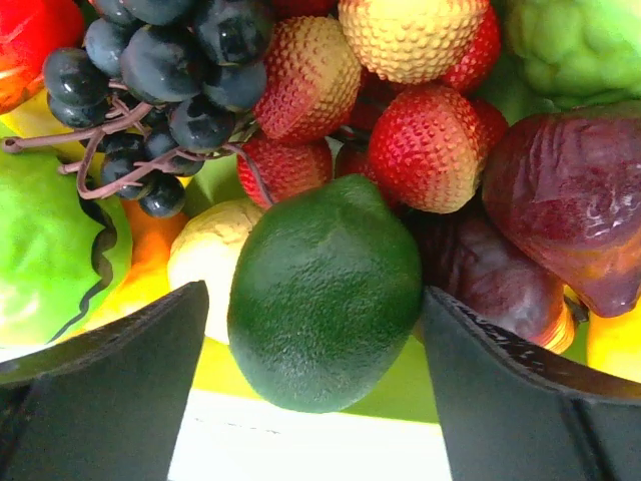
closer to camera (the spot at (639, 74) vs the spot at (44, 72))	spot at (639, 74)
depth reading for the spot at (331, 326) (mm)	118
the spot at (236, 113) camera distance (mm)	126
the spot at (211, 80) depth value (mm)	112
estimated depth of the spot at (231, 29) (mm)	103
